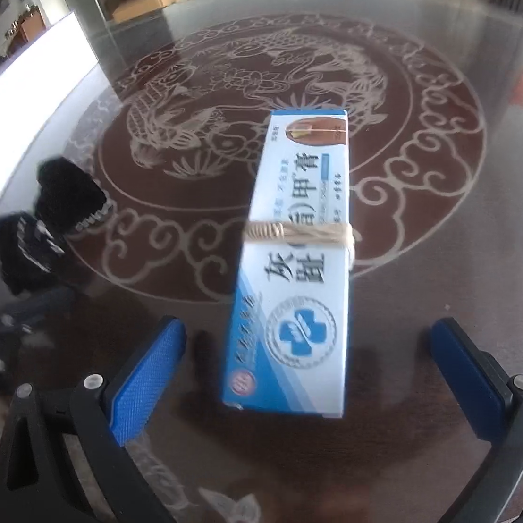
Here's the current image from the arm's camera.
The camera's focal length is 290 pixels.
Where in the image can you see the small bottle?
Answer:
Not visible.
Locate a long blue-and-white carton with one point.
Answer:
x=295, y=269
